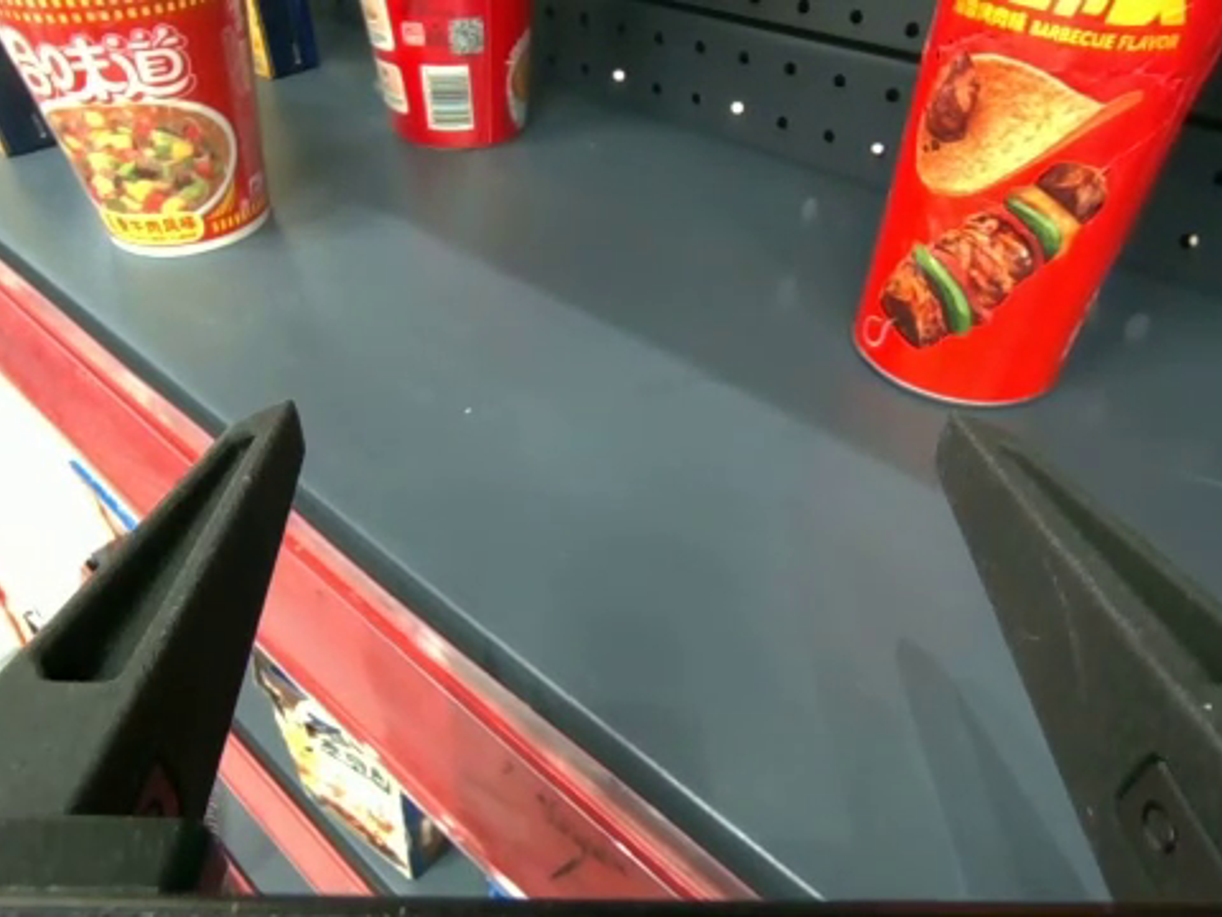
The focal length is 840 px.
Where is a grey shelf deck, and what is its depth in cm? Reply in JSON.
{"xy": [617, 472], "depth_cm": 22.4}
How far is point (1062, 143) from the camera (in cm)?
18.7
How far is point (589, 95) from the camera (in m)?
0.425
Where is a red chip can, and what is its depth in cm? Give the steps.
Pixel: (449, 42)
Edges: (378, 73), (528, 73)
Apparent span = 528 - 378 = 150 px
True span ≈ 6.7 cm
Depth = focal length · true span / apparent span = 840 · 6.7 / 150 = 37.5 cm
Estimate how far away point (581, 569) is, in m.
0.202
